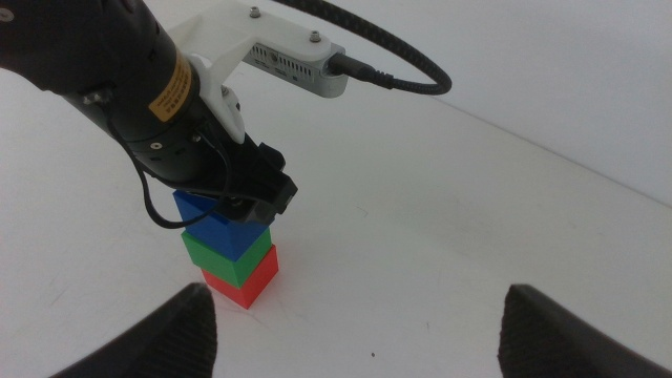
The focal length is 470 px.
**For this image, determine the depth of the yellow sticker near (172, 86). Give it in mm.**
Roughly 210 millimeters.

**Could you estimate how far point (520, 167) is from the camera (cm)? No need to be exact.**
Its depth is about 58 centimeters.

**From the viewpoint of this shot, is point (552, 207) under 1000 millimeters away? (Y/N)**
Y

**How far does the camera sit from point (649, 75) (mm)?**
It's roughly 466 millimeters from the lens.

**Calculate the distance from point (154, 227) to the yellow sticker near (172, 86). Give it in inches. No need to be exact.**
It's about 13 inches.

